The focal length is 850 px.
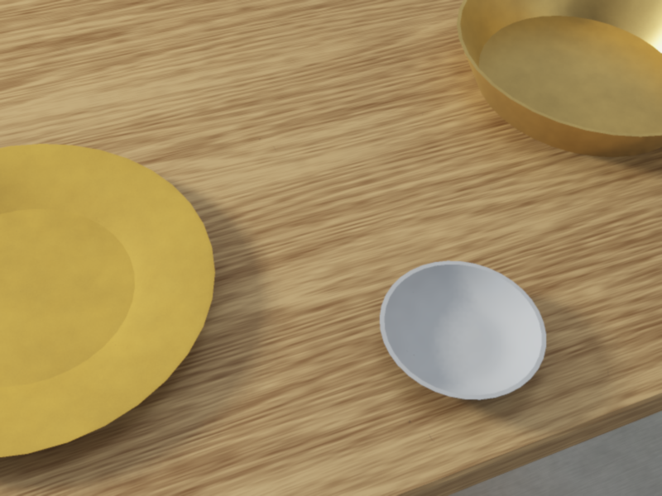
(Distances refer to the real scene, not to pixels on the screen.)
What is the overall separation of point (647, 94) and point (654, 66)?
4.3 centimetres

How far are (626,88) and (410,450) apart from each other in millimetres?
411

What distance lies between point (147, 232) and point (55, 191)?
0.264 ft

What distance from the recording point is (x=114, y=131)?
0.68 m

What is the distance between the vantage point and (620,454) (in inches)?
62.29

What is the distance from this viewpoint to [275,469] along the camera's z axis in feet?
1.65

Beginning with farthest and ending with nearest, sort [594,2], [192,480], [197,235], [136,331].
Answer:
[594,2]
[197,235]
[136,331]
[192,480]

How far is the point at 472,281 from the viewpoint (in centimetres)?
58.7

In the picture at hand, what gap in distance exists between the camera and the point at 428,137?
0.70 meters

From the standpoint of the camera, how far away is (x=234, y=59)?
74.6 cm

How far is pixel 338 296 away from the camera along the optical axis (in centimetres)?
58.8

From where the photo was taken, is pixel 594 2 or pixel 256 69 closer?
pixel 256 69

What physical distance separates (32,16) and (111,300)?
1.103 ft

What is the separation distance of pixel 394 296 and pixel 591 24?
0.40 m

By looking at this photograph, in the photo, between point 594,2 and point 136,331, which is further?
point 594,2

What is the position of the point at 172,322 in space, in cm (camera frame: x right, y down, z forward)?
(-10.2, 4.8, 54.9)

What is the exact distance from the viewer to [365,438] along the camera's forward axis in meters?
0.52

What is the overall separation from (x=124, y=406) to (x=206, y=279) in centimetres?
10.5

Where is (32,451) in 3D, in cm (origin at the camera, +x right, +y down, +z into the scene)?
(-16.8, 11.5, 48.2)

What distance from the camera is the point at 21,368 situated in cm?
53.1

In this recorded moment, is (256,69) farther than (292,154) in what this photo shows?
Yes

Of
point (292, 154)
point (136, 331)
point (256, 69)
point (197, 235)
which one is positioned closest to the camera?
point (136, 331)

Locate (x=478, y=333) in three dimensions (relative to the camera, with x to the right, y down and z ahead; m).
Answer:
(0.099, 0.057, 0.571)
